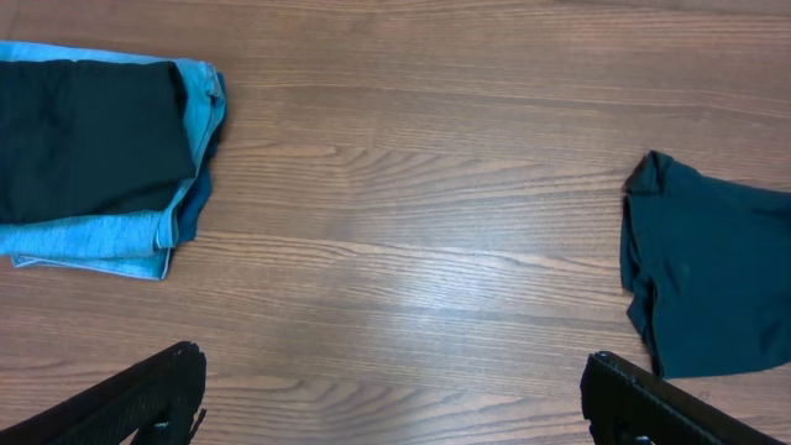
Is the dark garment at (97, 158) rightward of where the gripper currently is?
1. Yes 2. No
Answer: 2. No
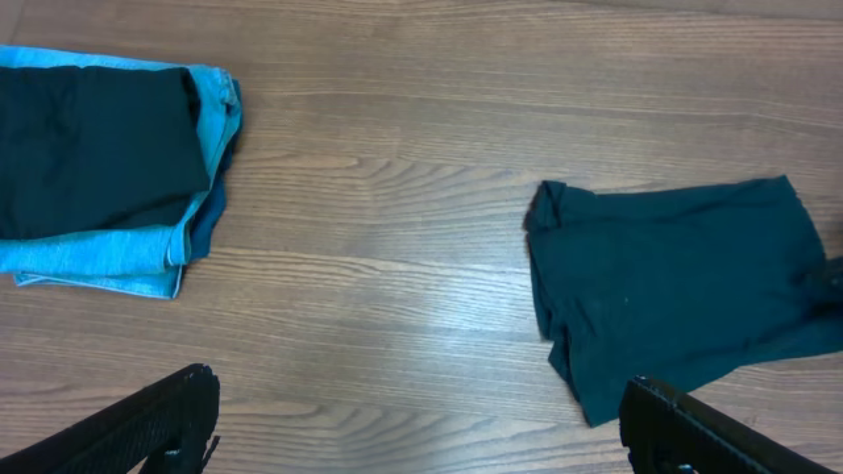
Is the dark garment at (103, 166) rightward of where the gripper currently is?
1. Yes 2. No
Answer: 2. No
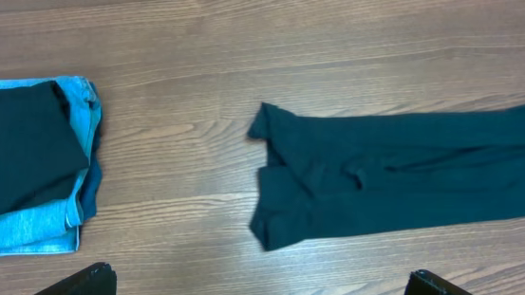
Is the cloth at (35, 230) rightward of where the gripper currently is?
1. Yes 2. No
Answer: 2. No
